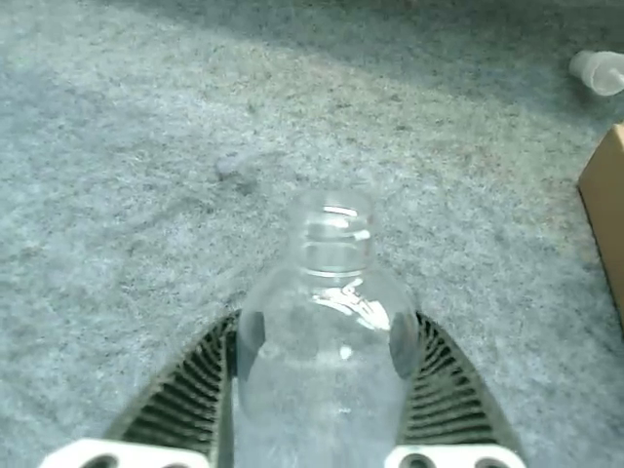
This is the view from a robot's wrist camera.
<question>What's the distance from my viewpoint to the spot at [521, 155]? Use a full sentence.</question>
<answer>The camera is separated from the spot at [521, 155] by 25.4 centimetres.</answer>
<question>which is nearer, the spot at [493, 284] or the spot at [428, 387]
Use a full sentence.</question>
<answer>Of the spot at [493, 284] and the spot at [428, 387], the shallower in depth is the spot at [428, 387].</answer>
<question>In this picture, how far from the camera is the spot at [36, 183]? Use a full sentence.</question>
<answer>Looking through the camera, the spot at [36, 183] is about 23.7 centimetres away.</answer>
<question>Which has more distance from the camera: the spot at [151, 362] or the spot at [202, 112]? Use a full sentence.</question>
<answer>For the spot at [202, 112] versus the spot at [151, 362], the deeper object is the spot at [202, 112].</answer>
<question>Looking at this photo, what's the depth of the spot at [331, 36]? Use a full sentence.</question>
<answer>Measured from the camera, the spot at [331, 36] is 31.7 centimetres away.</answer>
<question>Can you estimate how far the spot at [331, 36] is from the spot at [428, 387]? Use a full sentence.</question>
<answer>The distance separating the spot at [428, 387] and the spot at [331, 36] is roughly 28.3 centimetres.</answer>
<question>Based on this photo, what's the distance between the spot at [151, 362] and the spot at [521, 155]? Use a full sentence.</question>
<answer>The actual distance between the spot at [151, 362] and the spot at [521, 155] is close to 22.1 centimetres.</answer>
